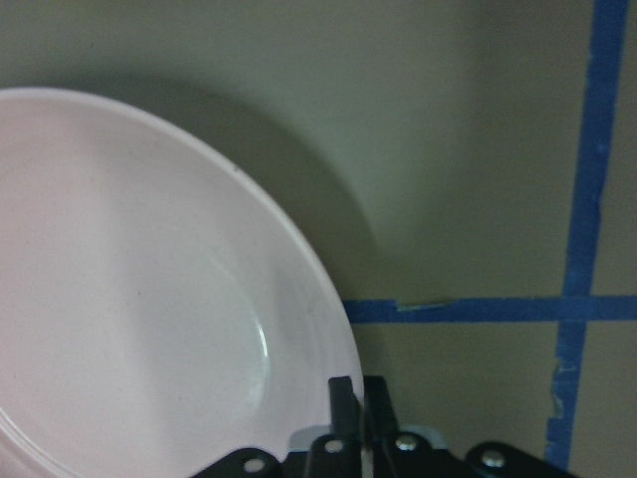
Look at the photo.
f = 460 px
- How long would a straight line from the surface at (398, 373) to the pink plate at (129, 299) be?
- 109 millimeters.
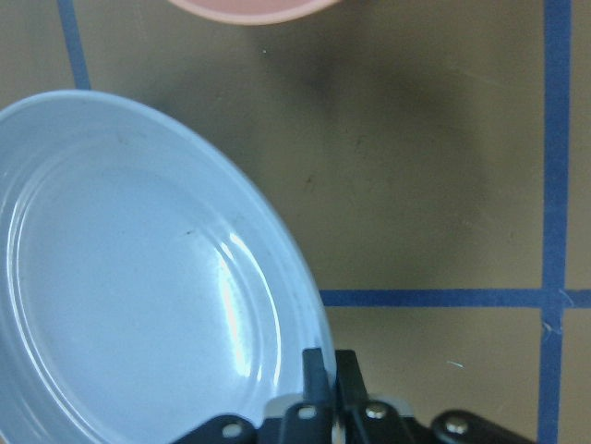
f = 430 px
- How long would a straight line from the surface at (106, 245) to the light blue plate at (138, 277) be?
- 22 millimeters.
